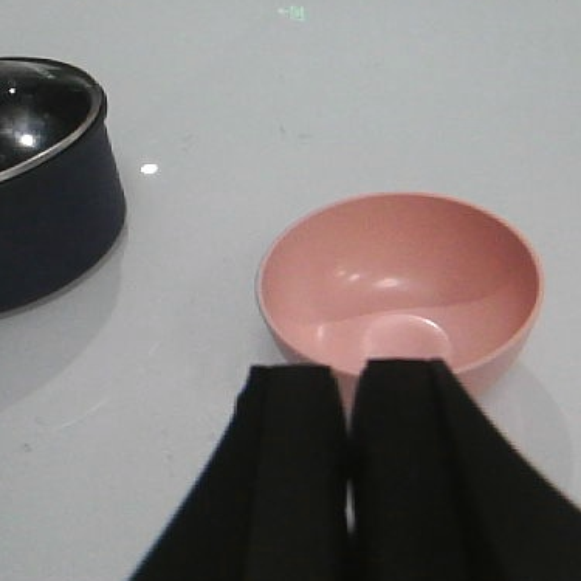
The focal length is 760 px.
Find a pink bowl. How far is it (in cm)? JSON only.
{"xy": [385, 275], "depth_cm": 41.6}
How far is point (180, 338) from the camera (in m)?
0.417
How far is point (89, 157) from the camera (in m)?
0.433
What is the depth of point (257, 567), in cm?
7.0
